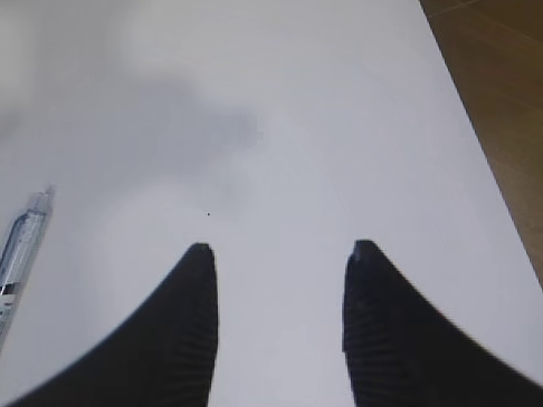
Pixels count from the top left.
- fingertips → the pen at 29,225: 25.7cm.
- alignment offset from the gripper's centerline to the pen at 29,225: Left: 14.5cm / down: 10.8cm.
